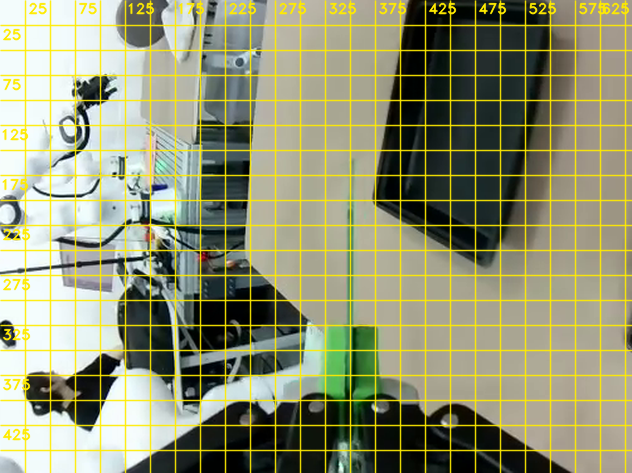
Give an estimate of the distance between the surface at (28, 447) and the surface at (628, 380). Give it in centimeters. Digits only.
377.2
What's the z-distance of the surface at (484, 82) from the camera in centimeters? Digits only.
32.0
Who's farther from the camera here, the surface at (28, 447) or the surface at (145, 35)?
surface at (28, 447)
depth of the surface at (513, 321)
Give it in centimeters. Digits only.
31.6
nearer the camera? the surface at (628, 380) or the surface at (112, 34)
surface at (628, 380)
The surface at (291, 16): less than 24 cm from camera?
No.
